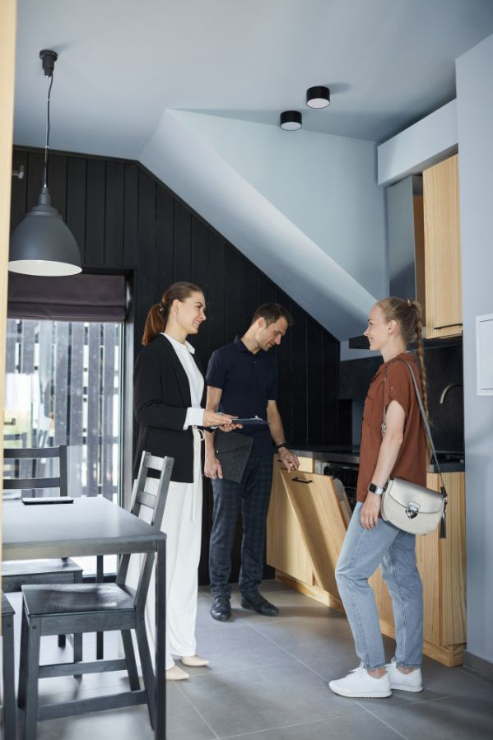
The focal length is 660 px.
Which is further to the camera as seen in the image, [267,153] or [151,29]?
[267,153]

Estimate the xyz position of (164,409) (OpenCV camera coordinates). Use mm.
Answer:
(-338, 162, 2711)

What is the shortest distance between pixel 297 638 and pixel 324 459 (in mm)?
932

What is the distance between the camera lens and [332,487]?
344cm

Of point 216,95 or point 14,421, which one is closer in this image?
point 216,95

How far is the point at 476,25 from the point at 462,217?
0.77 meters

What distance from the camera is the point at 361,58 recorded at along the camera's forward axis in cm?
293

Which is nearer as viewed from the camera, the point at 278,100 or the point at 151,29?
the point at 151,29

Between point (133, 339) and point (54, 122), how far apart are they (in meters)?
1.33

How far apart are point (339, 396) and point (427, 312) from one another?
1.37 meters

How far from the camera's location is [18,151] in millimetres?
3912

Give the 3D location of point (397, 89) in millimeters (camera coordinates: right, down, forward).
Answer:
(737, -1373, 3230)

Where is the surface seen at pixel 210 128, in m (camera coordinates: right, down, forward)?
(-0.19, -1.29, 3.54)

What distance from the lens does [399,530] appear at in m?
2.46

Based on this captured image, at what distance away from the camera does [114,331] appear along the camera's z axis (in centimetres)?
462

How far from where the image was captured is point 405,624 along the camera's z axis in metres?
2.53

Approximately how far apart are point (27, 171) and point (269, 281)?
5.47ft

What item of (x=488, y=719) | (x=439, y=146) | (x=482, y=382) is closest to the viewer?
(x=488, y=719)

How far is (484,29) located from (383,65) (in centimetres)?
44

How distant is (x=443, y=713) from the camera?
7.78 ft

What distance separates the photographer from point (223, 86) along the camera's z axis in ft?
10.5

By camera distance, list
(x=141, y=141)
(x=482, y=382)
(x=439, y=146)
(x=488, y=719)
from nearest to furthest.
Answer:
1. (x=488, y=719)
2. (x=482, y=382)
3. (x=439, y=146)
4. (x=141, y=141)

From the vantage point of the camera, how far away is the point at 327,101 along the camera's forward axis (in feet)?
10.6
